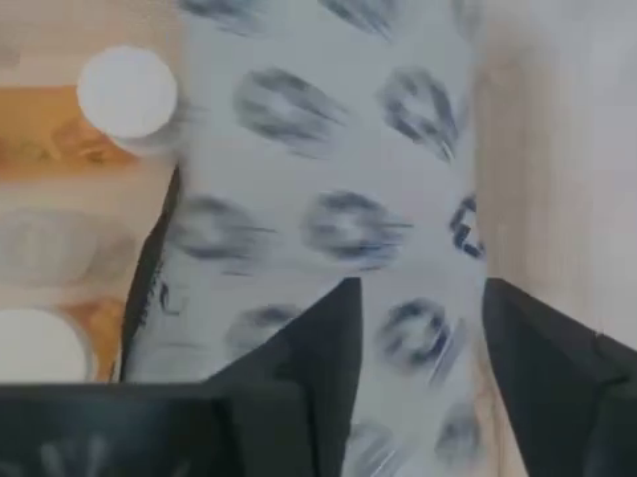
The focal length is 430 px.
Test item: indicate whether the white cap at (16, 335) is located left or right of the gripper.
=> Left
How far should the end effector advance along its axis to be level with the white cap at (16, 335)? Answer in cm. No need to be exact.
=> 2 centimeters
